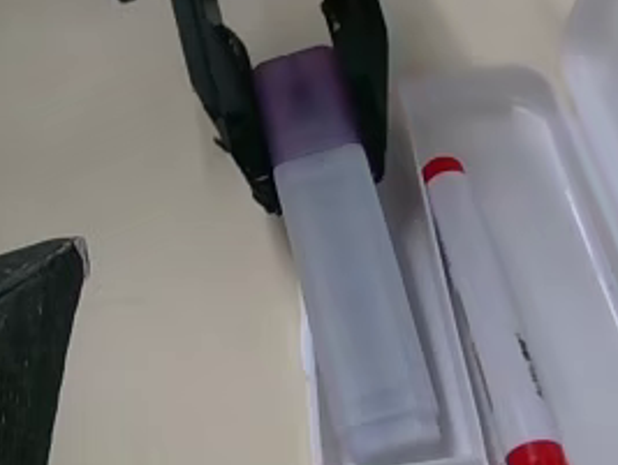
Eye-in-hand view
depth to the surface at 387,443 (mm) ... 228
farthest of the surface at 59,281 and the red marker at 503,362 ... red marker at 503,362
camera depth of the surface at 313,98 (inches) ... 10.0
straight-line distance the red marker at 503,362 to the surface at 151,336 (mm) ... 100
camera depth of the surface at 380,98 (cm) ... 25.2
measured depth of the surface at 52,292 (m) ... 0.092
